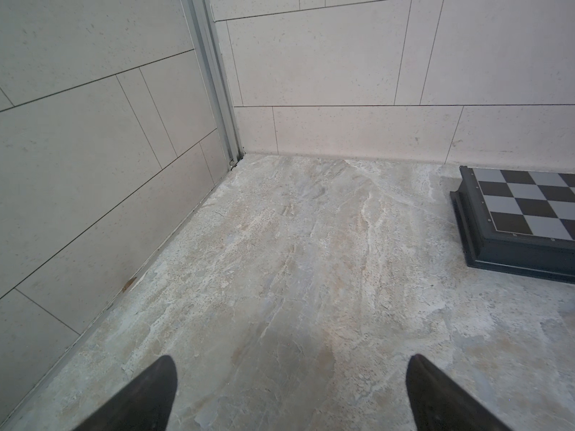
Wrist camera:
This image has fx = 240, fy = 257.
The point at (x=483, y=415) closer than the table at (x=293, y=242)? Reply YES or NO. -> YES
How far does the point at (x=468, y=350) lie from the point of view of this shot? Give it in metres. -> 0.182 m
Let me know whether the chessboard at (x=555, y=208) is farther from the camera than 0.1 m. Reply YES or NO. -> YES
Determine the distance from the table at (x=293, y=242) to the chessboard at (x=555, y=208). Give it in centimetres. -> 26.3 cm
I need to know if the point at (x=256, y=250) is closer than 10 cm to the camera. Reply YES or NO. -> NO
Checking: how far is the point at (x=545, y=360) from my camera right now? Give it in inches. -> 6.7 in
